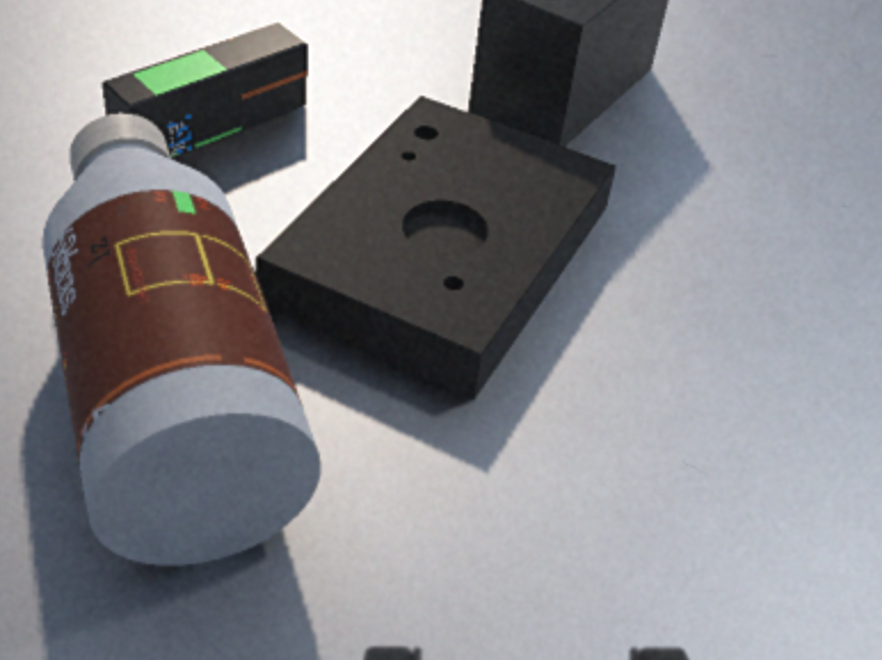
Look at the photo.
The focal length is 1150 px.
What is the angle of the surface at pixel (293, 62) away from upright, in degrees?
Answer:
1
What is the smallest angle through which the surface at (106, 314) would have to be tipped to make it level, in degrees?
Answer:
33
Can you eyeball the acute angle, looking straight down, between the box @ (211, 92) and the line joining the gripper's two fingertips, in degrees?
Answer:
40
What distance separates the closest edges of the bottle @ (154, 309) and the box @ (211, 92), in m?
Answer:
0.025
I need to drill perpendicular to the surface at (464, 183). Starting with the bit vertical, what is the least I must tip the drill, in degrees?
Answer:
0
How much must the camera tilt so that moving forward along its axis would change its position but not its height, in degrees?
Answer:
45
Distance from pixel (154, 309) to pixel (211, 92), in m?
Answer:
0.146
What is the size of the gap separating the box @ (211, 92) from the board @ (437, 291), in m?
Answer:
0.044
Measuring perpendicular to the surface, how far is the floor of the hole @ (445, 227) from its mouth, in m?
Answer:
0.005
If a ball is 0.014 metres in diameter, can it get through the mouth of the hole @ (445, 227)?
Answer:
Yes
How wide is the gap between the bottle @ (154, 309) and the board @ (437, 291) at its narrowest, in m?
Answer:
0.006
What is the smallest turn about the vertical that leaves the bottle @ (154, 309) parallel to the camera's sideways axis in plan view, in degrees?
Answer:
70
